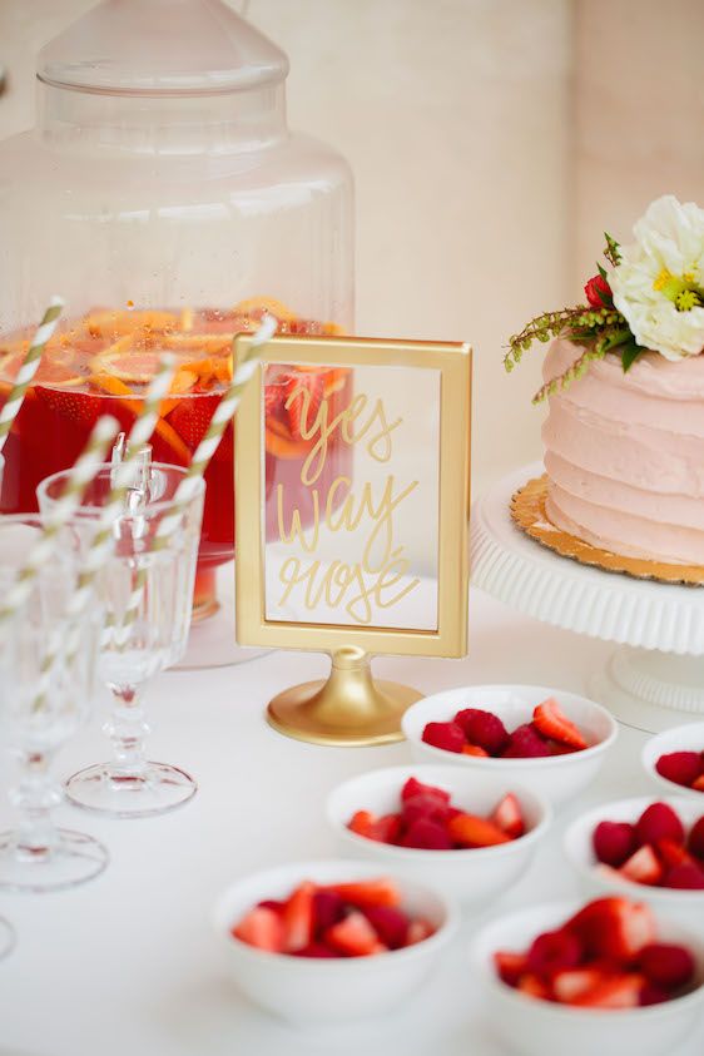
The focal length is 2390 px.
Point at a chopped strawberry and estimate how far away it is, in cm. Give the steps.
Pixel: (614, 928)
Edge pixels: (565, 926), (654, 930)
Span in pixels = √((654 − 565)² + (930 − 926)²) = 89 px
Real span ≈ 3.6 cm
Distance = focal length × real span / span in pixels = 2390 × 3.6 / 89 = 96.7 cm
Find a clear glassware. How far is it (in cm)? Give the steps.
Pixel: (138, 635)
Edge pixels: (130, 816), (153, 462)
Span in pixels = √((153 − 130)² + (816 − 462)²) = 355 px
Real span ≈ 16.8 cm
Distance = focal length × real span / span in pixels = 2390 × 16.8 / 355 = 113.1 cm
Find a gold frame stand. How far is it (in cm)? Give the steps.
Pixel: (343, 705)
Edge pixels: (267, 714), (422, 694)
Span in pixels = √((422 − 267)² + (714 − 694)²) = 156 px
Real span ≈ 8.4 cm
Distance = focal length × real span / span in pixels = 2390 × 8.4 / 156 = 128.7 cm
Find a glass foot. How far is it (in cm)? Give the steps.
Pixel: (130, 789)
Edge pixels: (65, 791), (197, 789)
Span in pixels = √((197 − 65)² + (791 − 789)²) = 132 px
Real span ≈ 6.6 cm
Distance = focal length × real span / span in pixels = 2390 × 6.6 / 132 = 119.5 cm
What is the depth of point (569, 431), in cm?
128.2
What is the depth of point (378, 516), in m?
1.236
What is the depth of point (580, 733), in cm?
118.9
